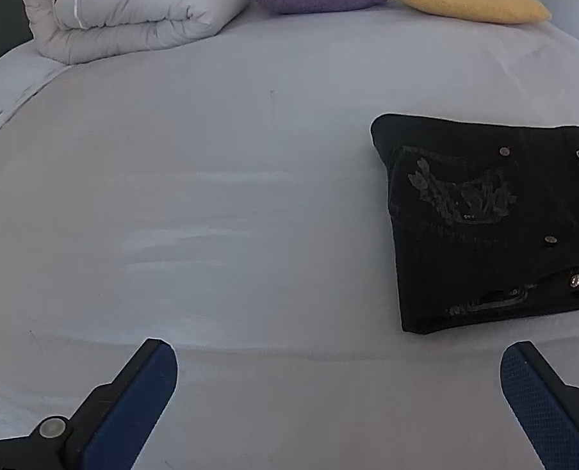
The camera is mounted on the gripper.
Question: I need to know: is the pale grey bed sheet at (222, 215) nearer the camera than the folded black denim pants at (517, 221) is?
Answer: no

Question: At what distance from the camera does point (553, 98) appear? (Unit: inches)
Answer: 18.6

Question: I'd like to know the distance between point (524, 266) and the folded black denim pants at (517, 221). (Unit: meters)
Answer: 0.059

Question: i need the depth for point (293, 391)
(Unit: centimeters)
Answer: 22.5

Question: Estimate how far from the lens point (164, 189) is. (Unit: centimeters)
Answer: 40.8

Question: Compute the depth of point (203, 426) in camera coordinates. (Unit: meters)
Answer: 0.213

